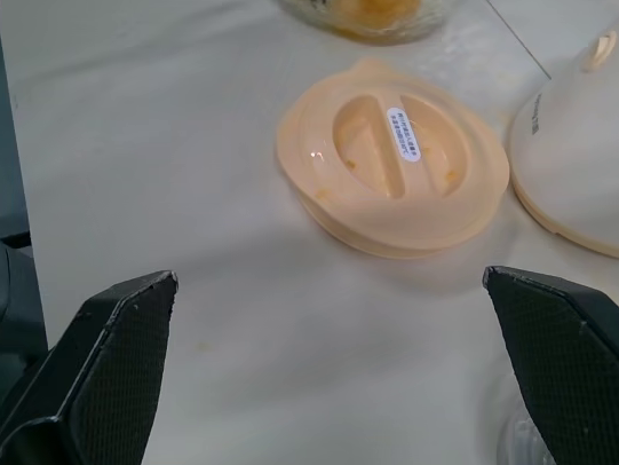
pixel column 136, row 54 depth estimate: 28.0 cm
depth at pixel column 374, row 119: 26.1 cm
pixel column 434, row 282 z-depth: 24.5 cm
